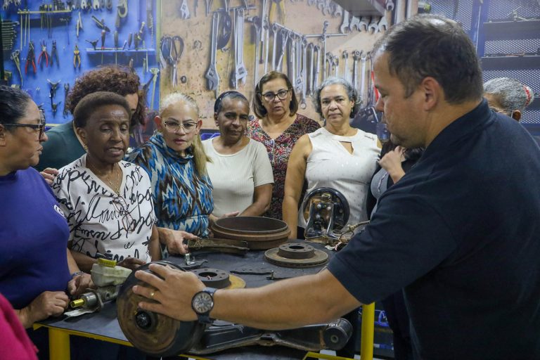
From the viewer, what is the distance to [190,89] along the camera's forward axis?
5176mm

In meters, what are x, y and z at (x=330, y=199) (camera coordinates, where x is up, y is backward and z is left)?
(-0.12, -2.96, -0.37)

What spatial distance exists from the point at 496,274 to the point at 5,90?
1768 millimetres

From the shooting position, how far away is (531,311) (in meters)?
1.26

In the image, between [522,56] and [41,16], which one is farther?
[41,16]

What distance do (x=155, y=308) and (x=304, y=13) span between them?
12.7ft

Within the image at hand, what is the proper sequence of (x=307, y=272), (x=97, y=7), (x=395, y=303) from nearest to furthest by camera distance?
(x=307, y=272)
(x=395, y=303)
(x=97, y=7)

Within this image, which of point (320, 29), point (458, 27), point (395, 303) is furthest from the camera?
point (320, 29)

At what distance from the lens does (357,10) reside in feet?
14.6

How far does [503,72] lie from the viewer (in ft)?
13.1

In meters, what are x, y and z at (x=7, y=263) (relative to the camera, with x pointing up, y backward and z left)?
(-0.29, -1.67, 0.90)

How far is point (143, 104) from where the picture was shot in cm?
337

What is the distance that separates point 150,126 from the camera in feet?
17.6

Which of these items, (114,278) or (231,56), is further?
(231,56)

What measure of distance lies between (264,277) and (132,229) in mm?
646

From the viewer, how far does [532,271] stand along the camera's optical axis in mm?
1241

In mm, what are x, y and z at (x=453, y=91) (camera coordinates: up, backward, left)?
(230, -1259, -474)

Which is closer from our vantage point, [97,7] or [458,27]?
[458,27]

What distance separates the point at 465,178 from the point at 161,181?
1862mm

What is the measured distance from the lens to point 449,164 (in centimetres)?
121

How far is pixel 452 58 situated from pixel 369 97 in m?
3.31

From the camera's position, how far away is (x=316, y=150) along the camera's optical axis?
3365 millimetres

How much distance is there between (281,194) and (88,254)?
1702 mm
